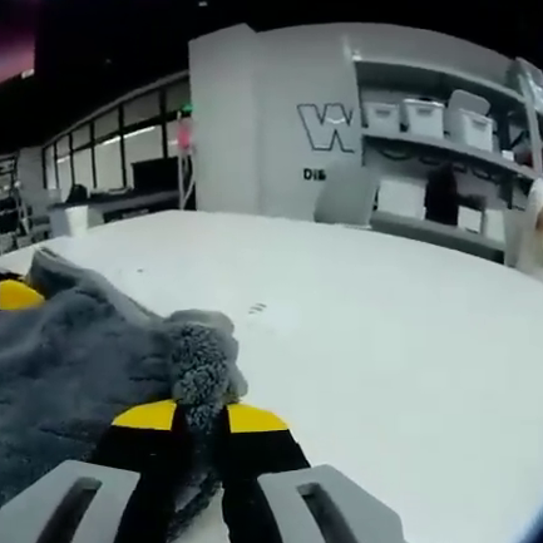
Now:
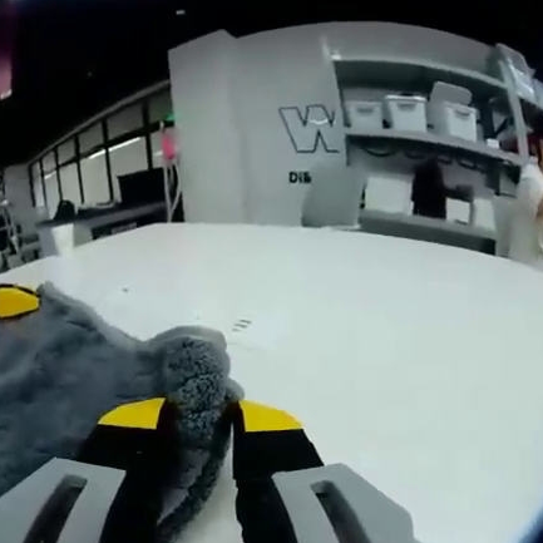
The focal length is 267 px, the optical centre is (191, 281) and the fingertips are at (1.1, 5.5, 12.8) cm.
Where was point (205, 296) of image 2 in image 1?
[219, 280]
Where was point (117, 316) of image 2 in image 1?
[130, 293]
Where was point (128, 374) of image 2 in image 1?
[141, 353]
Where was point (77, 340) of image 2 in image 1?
[86, 311]
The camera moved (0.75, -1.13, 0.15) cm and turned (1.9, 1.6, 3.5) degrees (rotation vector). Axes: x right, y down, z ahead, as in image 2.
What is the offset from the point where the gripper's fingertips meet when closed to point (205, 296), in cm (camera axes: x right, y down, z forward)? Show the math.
Same point in image 1: (219, 280)
Lens distortion: small
Without the rotation = (219, 280) rotated by (-1.9, -1.6, -3.5) degrees = (212, 287)
Shift in y = 287 - 296 = -9 px, too small to triangulate
Depth ≈ 35.9 cm
Right of the camera = (x - centre x) * depth / focal length = (205 - 191) * 35.9 / 267 = 1.9 cm
Down from the camera = (y - centre y) * depth / focal length = (296 - 281) * 35.9 / 267 = 2.0 cm
From the fingertips = (right, down, depth) - fingertips = (1.9, 2.0, 35.9) - (1.1, 5.5, 12.8) = (0.8, -3.5, 23.1) cm
Between the fingers? no
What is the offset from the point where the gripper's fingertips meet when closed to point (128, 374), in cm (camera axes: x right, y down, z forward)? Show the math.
Same point in image 1: (141, 353)
Lens distortion: too large to triangulate
Depth ≈ 14.4 cm
Right of the camera ≈ -3.6 cm
Down from the camera ≈ 5.3 cm
From the fingertips = (right, down, depth) - fingertips = (-3.6, 5.3, 14.4) - (1.1, 5.5, 12.8) = (-4.7, -0.2, 1.6) cm
Between the fingers? no
